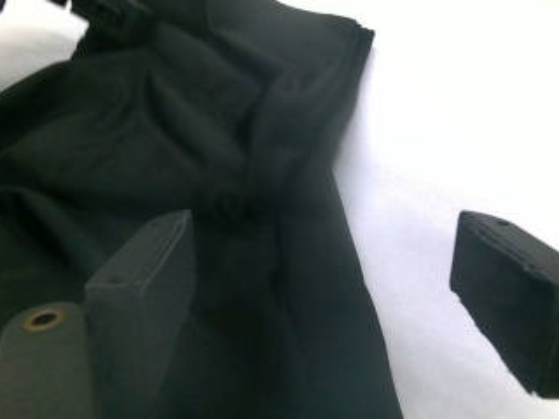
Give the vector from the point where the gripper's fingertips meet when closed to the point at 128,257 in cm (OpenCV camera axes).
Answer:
(-4.2, 0.3, -3.5)

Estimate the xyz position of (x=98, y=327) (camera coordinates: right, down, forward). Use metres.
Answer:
(-0.030, 0.020, 0.064)

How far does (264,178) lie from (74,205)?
0.332 ft

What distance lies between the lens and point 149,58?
249 mm

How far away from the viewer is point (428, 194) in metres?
0.173

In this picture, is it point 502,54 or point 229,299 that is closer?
point 229,299

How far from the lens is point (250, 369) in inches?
5.74

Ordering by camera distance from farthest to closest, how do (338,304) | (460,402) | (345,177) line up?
(345,177), (338,304), (460,402)

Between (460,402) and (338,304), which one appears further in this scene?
(338,304)

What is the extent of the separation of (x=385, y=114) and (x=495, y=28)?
11.3 centimetres

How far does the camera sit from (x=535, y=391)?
7.0cm

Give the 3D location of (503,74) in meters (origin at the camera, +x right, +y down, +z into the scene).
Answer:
(0.132, -0.079, 0.218)

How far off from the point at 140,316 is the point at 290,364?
0.308 feet

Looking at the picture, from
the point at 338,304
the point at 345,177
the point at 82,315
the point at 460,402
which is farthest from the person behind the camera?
the point at 345,177

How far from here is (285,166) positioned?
202 millimetres

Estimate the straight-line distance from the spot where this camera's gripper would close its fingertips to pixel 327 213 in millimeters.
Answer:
72

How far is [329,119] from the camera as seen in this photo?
0.219m

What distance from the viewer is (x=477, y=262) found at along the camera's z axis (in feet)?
0.279

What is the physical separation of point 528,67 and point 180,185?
214 mm

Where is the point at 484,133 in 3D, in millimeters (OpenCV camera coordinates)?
(106, -39, 193)

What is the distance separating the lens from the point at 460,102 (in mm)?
206

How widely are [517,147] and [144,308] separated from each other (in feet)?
0.635

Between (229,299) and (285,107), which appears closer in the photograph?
(229,299)

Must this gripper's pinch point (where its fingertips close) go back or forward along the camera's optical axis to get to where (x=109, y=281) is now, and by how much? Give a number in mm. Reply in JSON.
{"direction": "back", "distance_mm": 46}

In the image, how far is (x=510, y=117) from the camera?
0.650 feet

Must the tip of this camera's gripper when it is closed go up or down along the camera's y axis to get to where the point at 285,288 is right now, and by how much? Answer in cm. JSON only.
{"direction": "down", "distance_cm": 2.9}

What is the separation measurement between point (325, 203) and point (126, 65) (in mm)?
162
